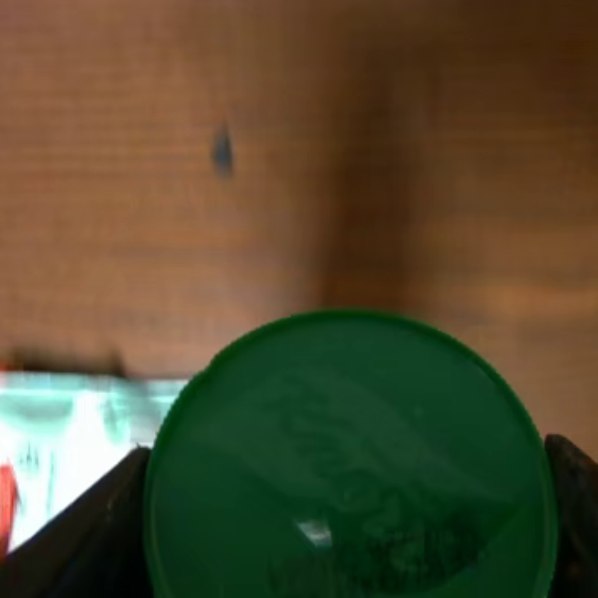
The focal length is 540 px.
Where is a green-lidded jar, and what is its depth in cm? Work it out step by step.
Position in the image: (349, 478)
Opposite edges: (152, 454), (543, 454)
Apparent size = 543 - 152 = 391 px
Physical size ≈ 5.6 cm
Distance = focal length · physical size / apparent size = 540 · 5.6 / 391 = 7.7 cm
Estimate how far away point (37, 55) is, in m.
0.218
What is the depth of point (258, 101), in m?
0.219
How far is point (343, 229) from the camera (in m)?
0.222
